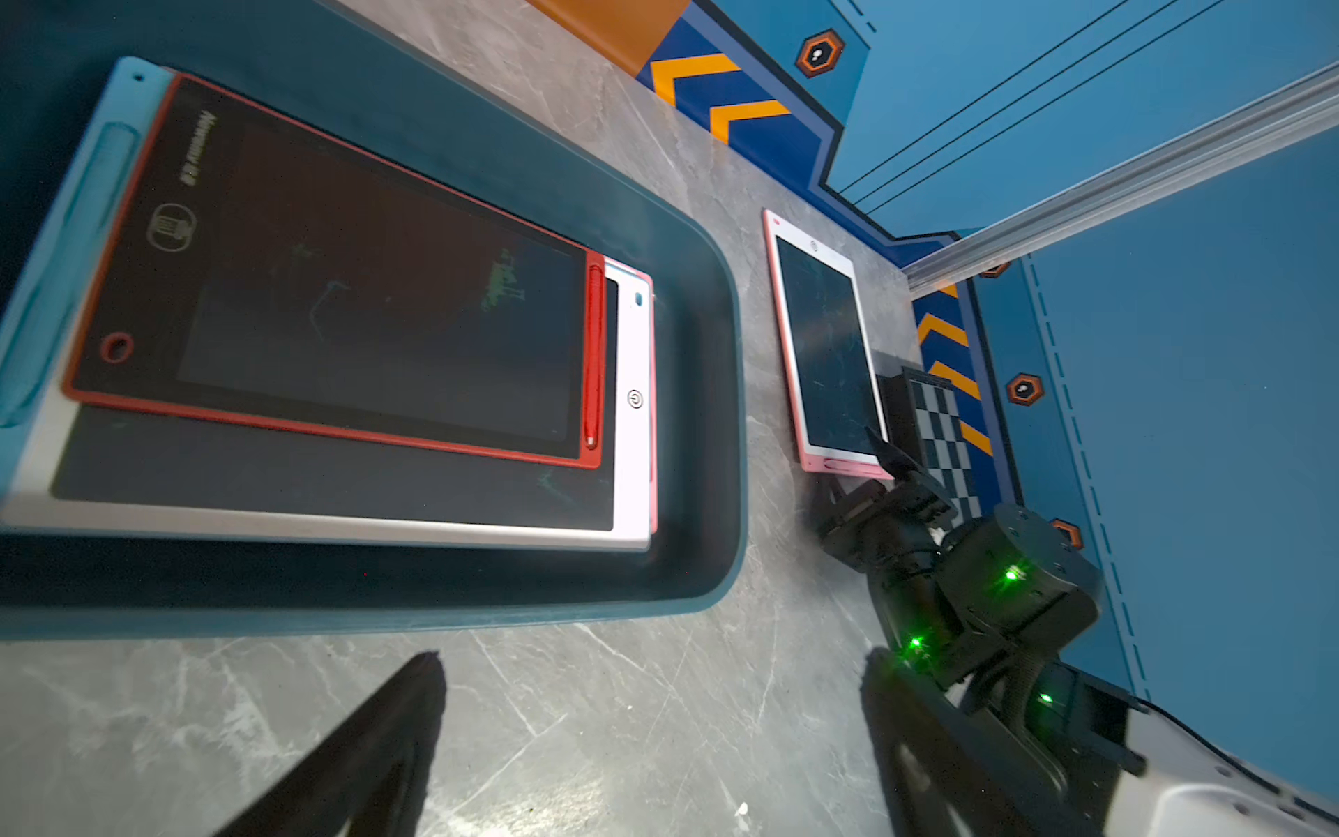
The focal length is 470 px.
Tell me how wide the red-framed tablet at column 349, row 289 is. It measures about 14.3 cm.
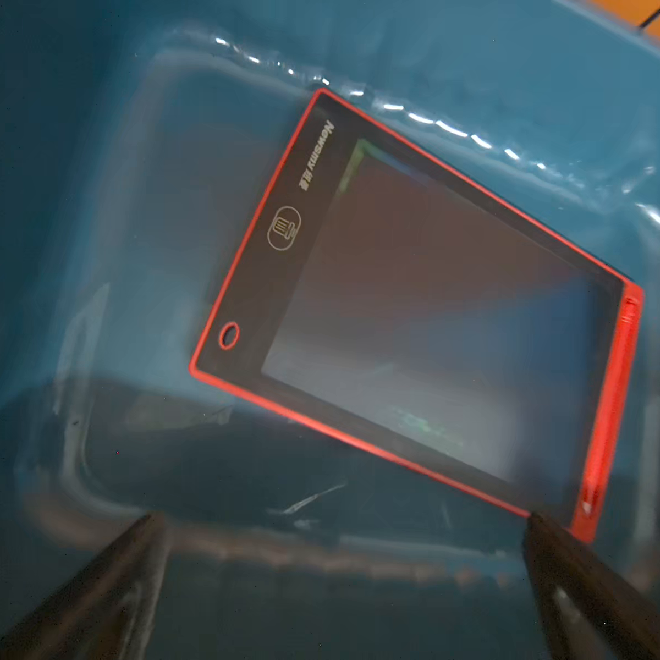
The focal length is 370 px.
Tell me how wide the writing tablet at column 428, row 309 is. It measures about 14.1 cm.
